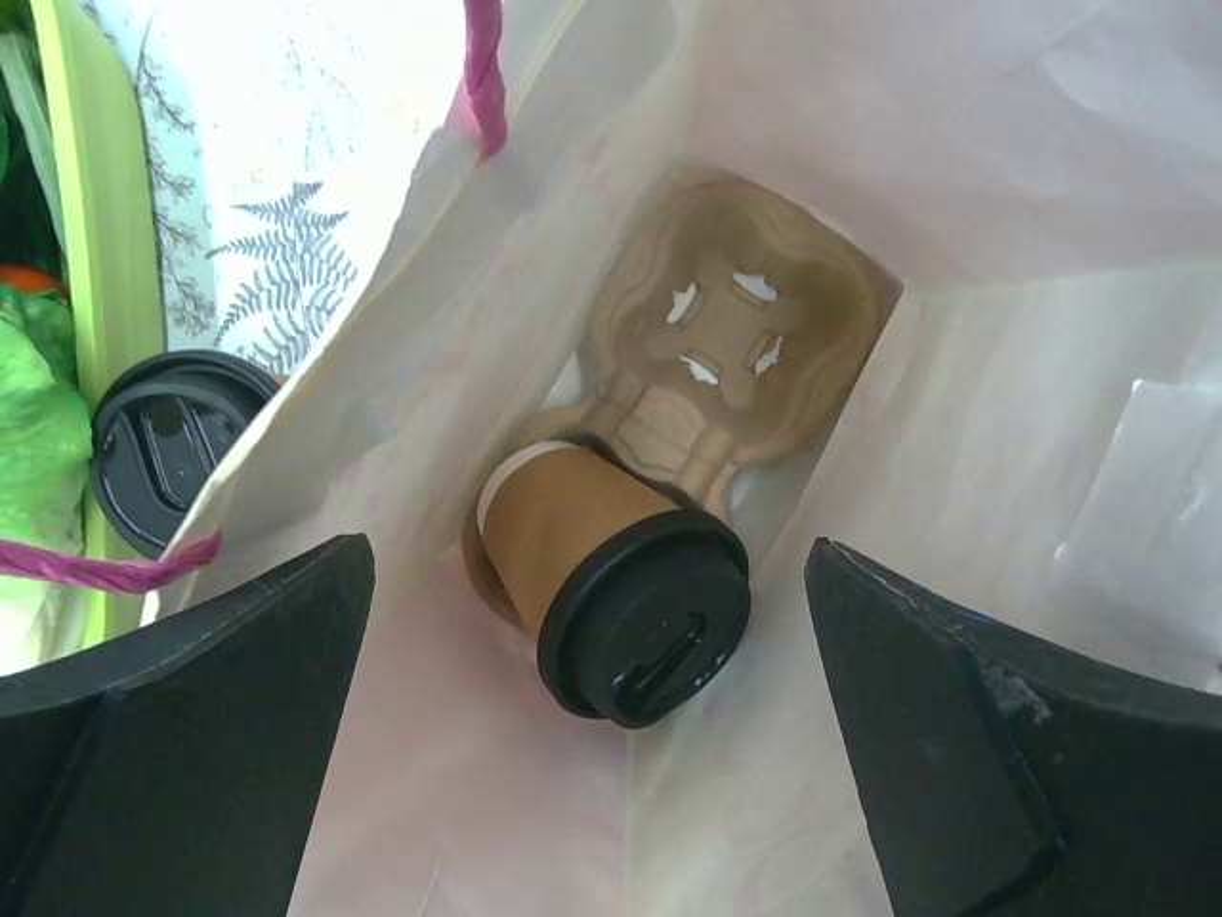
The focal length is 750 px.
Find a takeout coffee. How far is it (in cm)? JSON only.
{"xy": [625, 581], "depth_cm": 23.8}
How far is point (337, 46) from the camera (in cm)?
35.2
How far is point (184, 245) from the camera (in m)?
0.372
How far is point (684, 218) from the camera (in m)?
0.306
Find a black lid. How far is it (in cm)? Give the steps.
Pixel: (176, 411)
Edge pixels: (105, 513), (218, 354)
Size in pixels = √((218 - 105)² + (513 - 354)²) = 195 px
Physical size ≈ 7.3 cm
Depth = focal length × physical size / size in pixels = 750 × 7.3 / 195 = 28.1 cm
